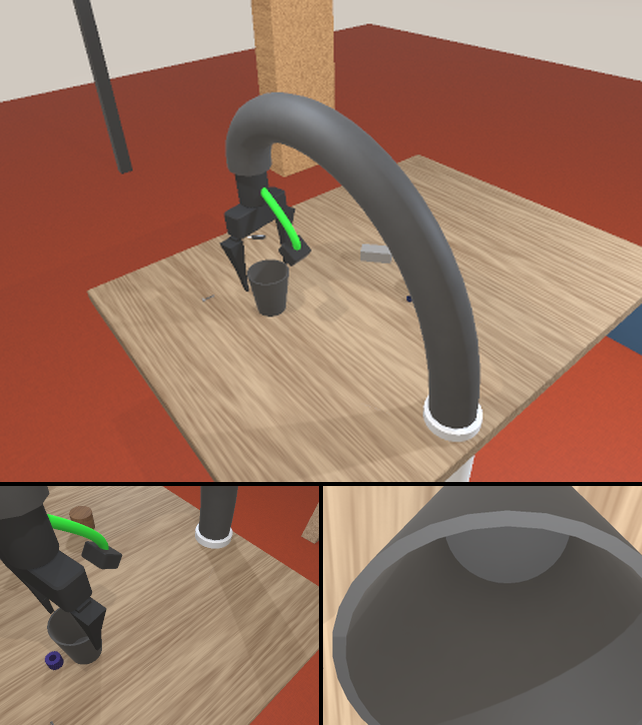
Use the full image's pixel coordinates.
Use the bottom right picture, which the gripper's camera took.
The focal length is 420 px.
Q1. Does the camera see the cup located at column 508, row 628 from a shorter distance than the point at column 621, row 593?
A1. No

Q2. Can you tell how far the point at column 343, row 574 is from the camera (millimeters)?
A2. 190 millimeters

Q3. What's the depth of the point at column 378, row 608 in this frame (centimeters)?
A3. 11.2 centimeters

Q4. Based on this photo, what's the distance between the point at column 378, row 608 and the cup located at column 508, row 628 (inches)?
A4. 2.5 inches

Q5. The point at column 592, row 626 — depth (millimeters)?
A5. 138 millimeters

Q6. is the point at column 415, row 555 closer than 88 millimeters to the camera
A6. No

